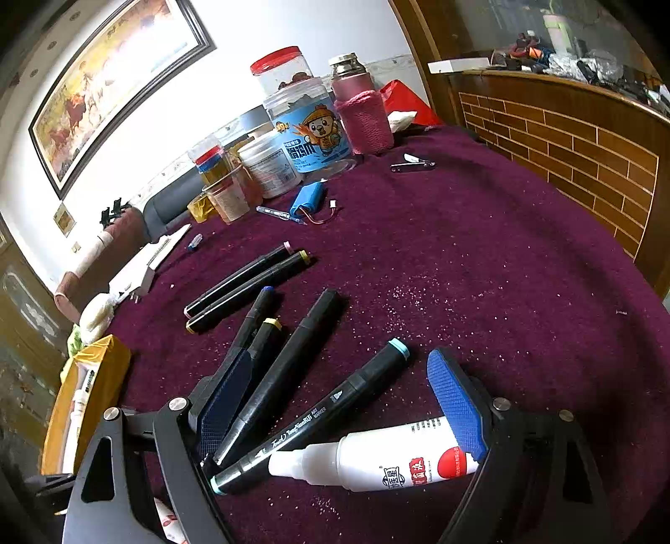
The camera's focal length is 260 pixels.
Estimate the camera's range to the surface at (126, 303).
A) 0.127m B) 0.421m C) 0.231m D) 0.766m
B) 0.421m
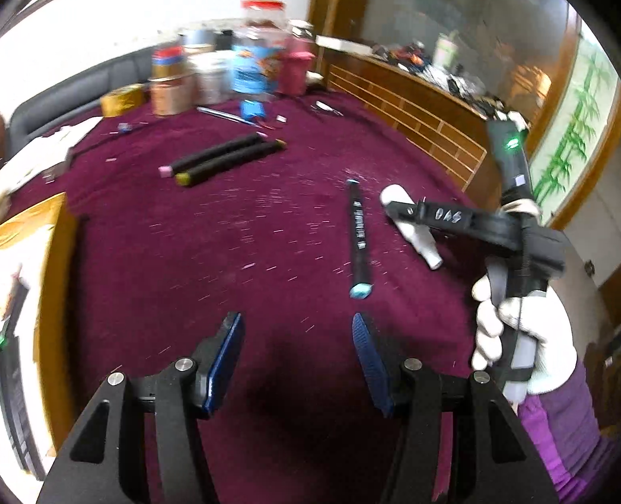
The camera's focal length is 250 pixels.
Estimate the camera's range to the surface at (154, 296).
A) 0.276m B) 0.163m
B) 0.163m
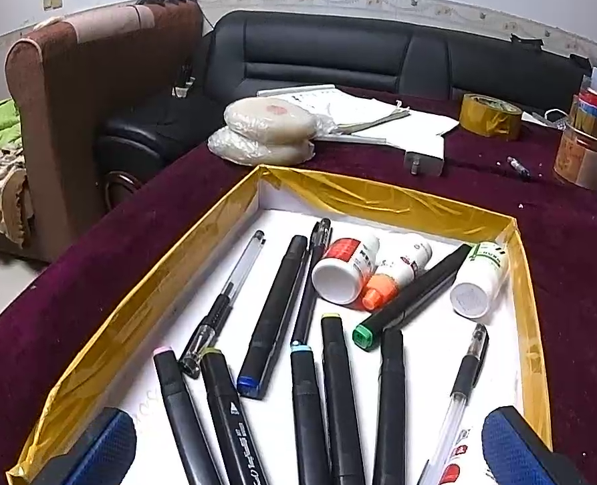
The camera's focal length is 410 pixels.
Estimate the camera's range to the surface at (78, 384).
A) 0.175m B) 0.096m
A) 0.175m
